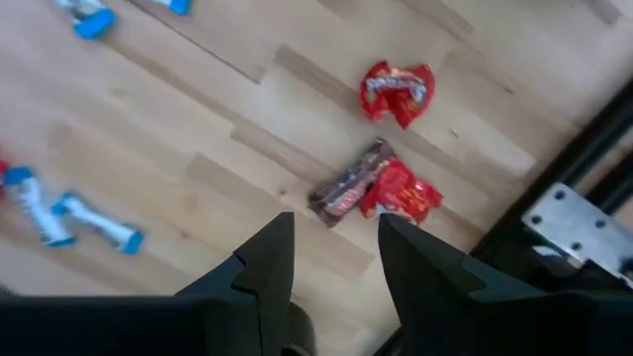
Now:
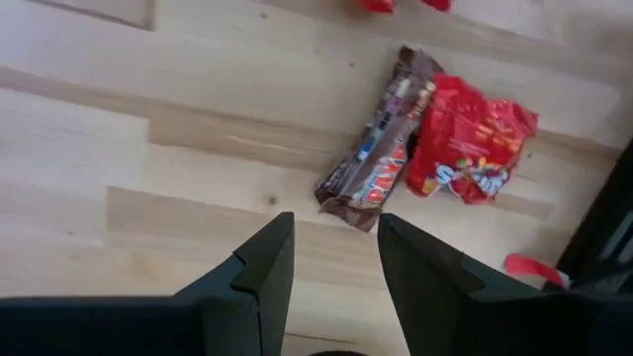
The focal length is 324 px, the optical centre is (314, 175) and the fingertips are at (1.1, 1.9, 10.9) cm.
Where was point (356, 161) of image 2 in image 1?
[337, 186]
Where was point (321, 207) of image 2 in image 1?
[309, 204]
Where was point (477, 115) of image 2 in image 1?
[405, 184]
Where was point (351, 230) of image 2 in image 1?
[320, 224]
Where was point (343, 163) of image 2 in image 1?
[330, 185]
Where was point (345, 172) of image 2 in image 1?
[329, 190]
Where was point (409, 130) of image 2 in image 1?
[369, 180]
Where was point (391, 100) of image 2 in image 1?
[364, 162]
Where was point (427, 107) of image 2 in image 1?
[381, 172]
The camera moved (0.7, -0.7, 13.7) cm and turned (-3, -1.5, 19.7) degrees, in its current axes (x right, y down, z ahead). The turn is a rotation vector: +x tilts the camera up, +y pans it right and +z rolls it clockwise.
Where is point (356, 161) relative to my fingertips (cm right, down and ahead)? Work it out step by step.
Same point in image 1: (337, 186)
Lens distortion: small, but the shift is too small to rely on once the turn is undone
Depth ≈ 16.7 cm
Right of the camera = (x − centre x) × depth ÷ focal length = (356 − 314) × 16.7 ÷ 324 = 2.2 cm
Down from the camera = (y − centre y) × depth ÷ focal length = (161 − 175) × 16.7 ÷ 324 = -0.7 cm
Offset = (right, down, depth) − fingertips = (2.2, -0.7, 16.7) − (1.1, 1.9, 10.9) = (1.1, -2.6, 5.8) cm
Between the fingers? no
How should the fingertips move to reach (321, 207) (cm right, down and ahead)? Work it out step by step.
Same point in image 1: (309, 204)
Lens distortion: small
Without the rotation = (309, 204) rotated by (3, 1.5, -19.7) degrees = (324, 186)
Parallax in y = 186 − 207 = -21 px
Pixels from centre = 186 − 175 = 11 px
Depth = (focal length × move down − pixels from centre × move ahead) ÷ parallax = (324 × (-0.7) − 11 × 13.7) ÷ (-21) = (-226.8 − 150.7) ÷ (-21) = -377.5 ÷ (-21) = 18.0 cm
Right of the camera = (x − centre x) × depth ÷ focal length = (321 − 314) × 18.0 ÷ 324 = 0.4 cm
Down from the camera = (y − centre y) × depth ÷ focal length = (207 − 175) × 18.0 ÷ 324 = 1.8 cm
Offset = (right, down, depth) − fingertips = (0.4, 1.8, 18.0) − (1.1, 1.9, 10.9) = (-0.7, -0.1, 7.1) cm
Between the fingers? no
